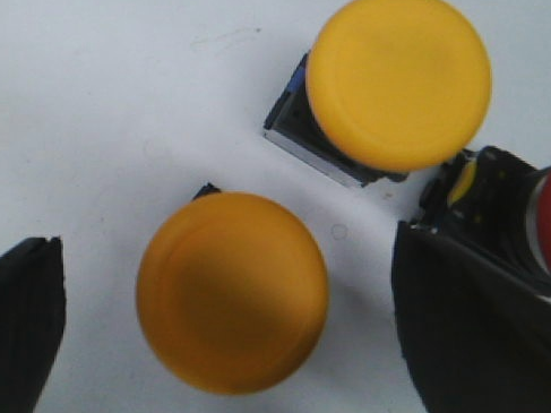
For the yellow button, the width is 38 mm.
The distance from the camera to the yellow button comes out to 108 mm.
